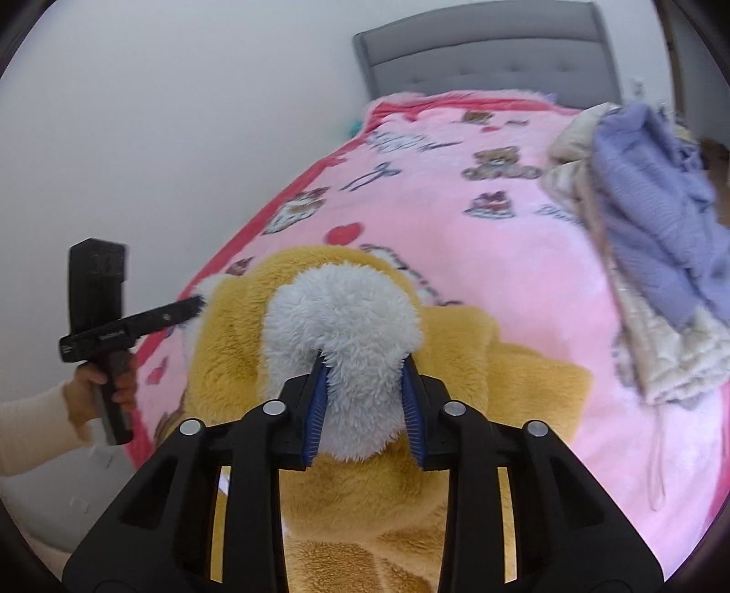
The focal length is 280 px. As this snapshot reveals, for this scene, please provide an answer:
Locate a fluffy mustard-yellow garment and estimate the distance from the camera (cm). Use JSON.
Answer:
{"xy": [525, 388], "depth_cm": 20.4}

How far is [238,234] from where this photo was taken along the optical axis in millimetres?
823

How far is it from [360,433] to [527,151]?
0.802 meters

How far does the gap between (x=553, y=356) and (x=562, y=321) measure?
52mm

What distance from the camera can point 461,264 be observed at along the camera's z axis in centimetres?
41.5

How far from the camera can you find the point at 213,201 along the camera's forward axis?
0.905 m

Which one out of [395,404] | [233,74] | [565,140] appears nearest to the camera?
[395,404]

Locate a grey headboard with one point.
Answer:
(484, 59)

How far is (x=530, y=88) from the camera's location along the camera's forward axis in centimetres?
96.1

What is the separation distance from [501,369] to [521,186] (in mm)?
461

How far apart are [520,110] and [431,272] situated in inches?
40.27

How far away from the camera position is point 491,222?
0.456m

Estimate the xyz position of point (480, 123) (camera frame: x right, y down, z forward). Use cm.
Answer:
(44.7, -65.1, 86.8)

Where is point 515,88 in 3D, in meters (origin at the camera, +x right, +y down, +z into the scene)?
(0.785, -1.064, 1.007)

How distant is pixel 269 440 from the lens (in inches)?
2.69

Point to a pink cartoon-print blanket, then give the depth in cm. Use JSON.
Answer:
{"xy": [502, 237], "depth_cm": 42.1}

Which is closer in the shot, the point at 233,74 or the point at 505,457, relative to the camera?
the point at 505,457

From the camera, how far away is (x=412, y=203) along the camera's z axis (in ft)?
1.959

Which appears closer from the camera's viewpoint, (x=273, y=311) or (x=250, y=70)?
(x=273, y=311)

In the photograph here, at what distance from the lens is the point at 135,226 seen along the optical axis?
2.210 ft
